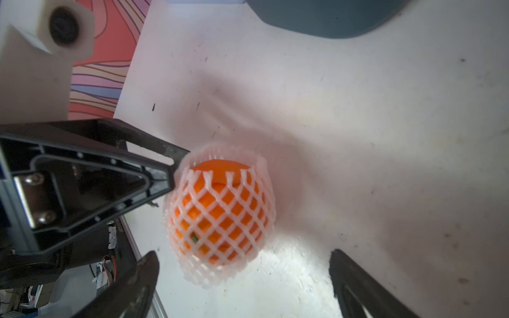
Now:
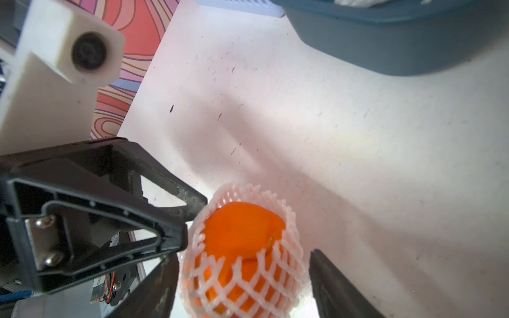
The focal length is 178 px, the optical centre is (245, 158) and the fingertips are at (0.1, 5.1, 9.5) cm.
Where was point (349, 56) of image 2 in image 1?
[303, 27]
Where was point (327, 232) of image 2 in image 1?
[298, 188]
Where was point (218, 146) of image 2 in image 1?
[201, 130]
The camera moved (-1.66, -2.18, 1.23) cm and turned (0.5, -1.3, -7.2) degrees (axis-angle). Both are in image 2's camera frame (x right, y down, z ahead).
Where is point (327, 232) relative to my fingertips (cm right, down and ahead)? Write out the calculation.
In image 1: (298, 188)
Lens distortion: small
Corrected for the turn = (298, 188) rotated by (-0.5, 1.3, 7.2) degrees = (298, 197)
Shift in y = 197 − 232 = -35 px
Pixels from centre = 197 − 158 = 39 px
Depth = (focal length × move down − pixels from centre × move ahead) / shift = (178 × (-2.18) − 39 × 1.23) / (-35) = (-388.04 − 47.97) / (-35) = -436.01 / (-35) = 12.5 cm
Right of the camera ≈ 5.7 cm
Down from the camera ≈ 4.8 cm
From the fingertips = (right, down, depth) − fingertips = (5.7, 4.8, 12.5) − (0.1, 5.1, 9.5) = (5.6, -0.3, 3.0) cm
Between the fingers? no
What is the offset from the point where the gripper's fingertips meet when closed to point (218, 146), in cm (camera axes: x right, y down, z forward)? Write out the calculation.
In image 1: (201, 130)
Lens distortion: small, but non-square pixels can throw off triangulation
Depth ≈ 22.5 cm
Right of the camera = (x − centre x) × depth / focal length = (218 − 245) × 22.5 / 178 = -3.4 cm
Down from the camera = (y − centre y) × depth / focal length = (146 − 158) × 22.5 / 178 = -1.5 cm
From the fingertips = (right, down, depth) − fingertips = (-3.4, -1.5, 22.5) − (0.1, 5.1, 9.5) = (-3.5, -6.6, 13.0) cm
Between the fingers? no
